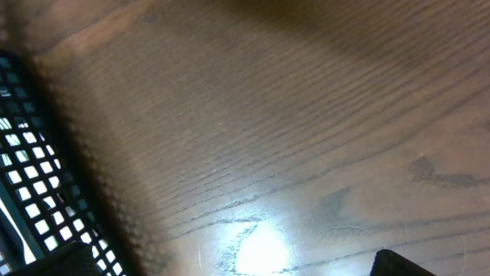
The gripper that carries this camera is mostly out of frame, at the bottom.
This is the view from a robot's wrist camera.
To bring the tool in line with the black container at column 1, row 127, nudge it left.
As shown by the wrist cam, the gripper reaches the black container in aim by moving up.
To be level with the black container, the gripper must still advance 11.0 cm.
